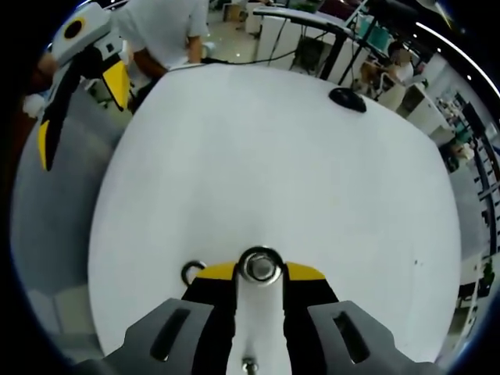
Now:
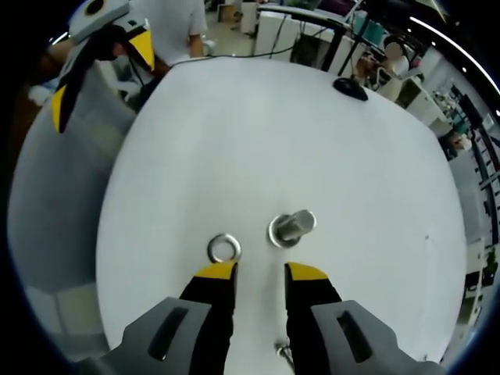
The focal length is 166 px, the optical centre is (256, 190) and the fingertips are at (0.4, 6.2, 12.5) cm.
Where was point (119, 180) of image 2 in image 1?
[111, 191]
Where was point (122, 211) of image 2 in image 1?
[113, 222]
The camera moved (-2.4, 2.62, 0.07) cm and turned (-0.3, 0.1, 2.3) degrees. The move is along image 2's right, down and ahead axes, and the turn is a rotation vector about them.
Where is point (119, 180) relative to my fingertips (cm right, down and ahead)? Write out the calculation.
In image 1: (111, 191)
Lens distortion: too large to triangulate
Estimated depth: about 17.6 cm
Right of the camera: about -19.3 cm
Down from the camera: about -1.4 cm
Offset = (right, down, depth) - fingertips = (-19.3, -1.4, 17.6) - (0.4, 6.2, 12.5) = (-19.7, -7.6, 5.1) cm
Between the fingers? no
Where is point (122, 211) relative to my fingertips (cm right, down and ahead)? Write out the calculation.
In image 1: (113, 222)
Lens distortion: too large to triangulate
Estimated depth: about 16.2 cm
Right of the camera: about -17.4 cm
Down from the camera: about 2.7 cm
Offset = (right, down, depth) - fingertips = (-17.4, 2.7, 16.2) - (0.4, 6.2, 12.5) = (-17.8, -3.5, 3.7) cm
Between the fingers? no
